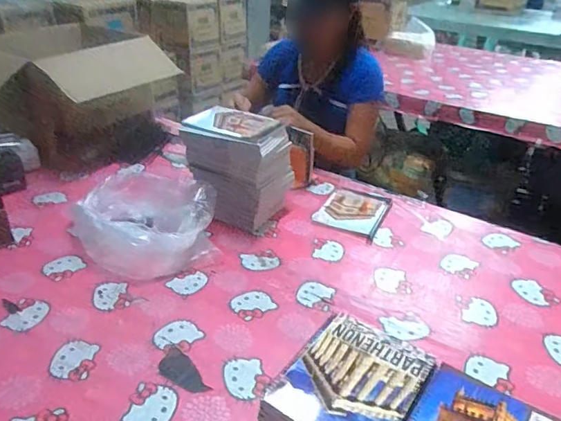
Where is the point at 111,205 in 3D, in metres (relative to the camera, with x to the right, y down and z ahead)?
(-0.396, -0.011, 1.144)

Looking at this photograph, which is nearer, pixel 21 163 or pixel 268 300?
pixel 268 300

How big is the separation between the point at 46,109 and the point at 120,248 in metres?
0.66

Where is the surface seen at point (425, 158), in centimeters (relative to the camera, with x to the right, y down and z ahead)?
(71.4, -25.7, 245.3)

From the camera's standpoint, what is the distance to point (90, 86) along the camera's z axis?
4.674 feet

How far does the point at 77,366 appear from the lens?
788 millimetres

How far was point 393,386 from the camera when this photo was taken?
24.92 inches

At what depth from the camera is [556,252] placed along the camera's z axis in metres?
1.15

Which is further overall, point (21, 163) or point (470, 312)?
point (21, 163)

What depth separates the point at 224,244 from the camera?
109.8cm

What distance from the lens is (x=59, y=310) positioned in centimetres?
90.4

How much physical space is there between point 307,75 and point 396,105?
897 mm

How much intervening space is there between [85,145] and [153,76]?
0.33 m

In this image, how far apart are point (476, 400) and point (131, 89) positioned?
1310 millimetres

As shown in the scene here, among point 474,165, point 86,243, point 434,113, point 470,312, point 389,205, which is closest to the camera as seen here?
point 470,312

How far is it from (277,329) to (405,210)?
1.791 ft

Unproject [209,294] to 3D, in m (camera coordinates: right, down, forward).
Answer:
(-0.138, 0.164, 0.962)

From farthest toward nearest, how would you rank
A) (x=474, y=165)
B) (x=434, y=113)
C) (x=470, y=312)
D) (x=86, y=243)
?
(x=474, y=165) > (x=434, y=113) > (x=86, y=243) > (x=470, y=312)

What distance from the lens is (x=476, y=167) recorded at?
2530 millimetres

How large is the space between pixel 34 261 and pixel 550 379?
99.4 cm

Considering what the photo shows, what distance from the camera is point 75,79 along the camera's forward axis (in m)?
1.40

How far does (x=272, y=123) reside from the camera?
113.5 centimetres

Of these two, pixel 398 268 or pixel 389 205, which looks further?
pixel 389 205
